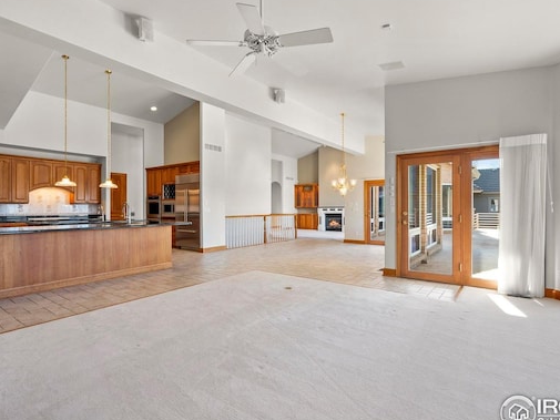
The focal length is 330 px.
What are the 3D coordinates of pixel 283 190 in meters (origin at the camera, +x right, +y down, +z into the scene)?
(0.15, -0.89, 15.11)

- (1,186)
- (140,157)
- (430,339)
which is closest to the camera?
(430,339)

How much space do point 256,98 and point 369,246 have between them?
5888 mm

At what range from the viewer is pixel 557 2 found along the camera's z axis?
10.6 ft

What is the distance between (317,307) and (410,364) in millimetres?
1477

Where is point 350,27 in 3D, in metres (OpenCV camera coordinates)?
(0.83, -2.13, 3.92)

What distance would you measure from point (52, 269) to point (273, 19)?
437cm

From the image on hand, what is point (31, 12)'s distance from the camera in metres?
3.20

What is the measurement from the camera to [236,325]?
3241mm

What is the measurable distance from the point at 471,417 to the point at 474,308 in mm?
2343

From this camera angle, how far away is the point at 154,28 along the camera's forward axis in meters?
4.20

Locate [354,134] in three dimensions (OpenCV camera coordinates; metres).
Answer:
(2.24, -2.26, 10.06)

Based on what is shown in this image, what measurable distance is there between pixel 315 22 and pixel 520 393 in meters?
3.91

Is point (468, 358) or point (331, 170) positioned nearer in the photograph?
point (468, 358)

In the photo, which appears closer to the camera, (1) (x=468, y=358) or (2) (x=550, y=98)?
(1) (x=468, y=358)

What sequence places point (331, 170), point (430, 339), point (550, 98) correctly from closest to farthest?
point (430, 339) → point (550, 98) → point (331, 170)

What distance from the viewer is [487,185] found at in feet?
15.7

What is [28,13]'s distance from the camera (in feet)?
10.4

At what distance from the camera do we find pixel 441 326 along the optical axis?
325cm

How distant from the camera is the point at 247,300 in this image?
13.3ft

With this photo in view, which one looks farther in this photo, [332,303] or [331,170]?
[331,170]

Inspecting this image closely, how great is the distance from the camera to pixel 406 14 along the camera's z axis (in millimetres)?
3626

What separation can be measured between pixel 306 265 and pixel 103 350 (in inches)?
172
